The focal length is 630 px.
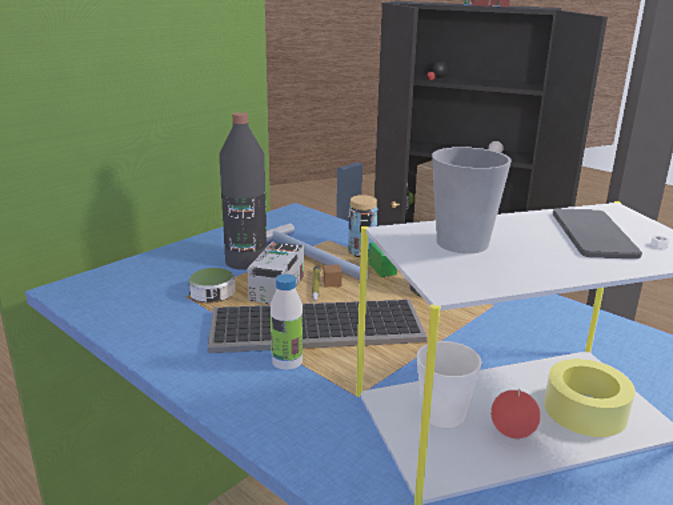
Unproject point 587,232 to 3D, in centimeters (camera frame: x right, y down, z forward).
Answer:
(31.7, -2.5, 79.6)

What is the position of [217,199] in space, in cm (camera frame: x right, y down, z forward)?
(-30.3, -13.6, 163.0)

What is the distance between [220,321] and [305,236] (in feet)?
1.437

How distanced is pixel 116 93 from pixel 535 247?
0.968 m

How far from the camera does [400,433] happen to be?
33.26 inches

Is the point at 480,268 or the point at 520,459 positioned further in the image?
the point at 520,459

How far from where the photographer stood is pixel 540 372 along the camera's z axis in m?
0.976

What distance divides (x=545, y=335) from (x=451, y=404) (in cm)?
33.7

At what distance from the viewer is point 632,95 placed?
206.2cm

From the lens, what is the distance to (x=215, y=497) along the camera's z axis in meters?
1.967

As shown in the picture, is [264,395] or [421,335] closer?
[264,395]

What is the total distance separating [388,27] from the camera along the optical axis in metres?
2.295

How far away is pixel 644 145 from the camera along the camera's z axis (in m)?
2.244

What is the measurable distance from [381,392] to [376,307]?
9.20 inches

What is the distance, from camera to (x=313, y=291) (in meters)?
1.194

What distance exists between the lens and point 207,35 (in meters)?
1.464

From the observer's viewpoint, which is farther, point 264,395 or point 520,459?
point 264,395
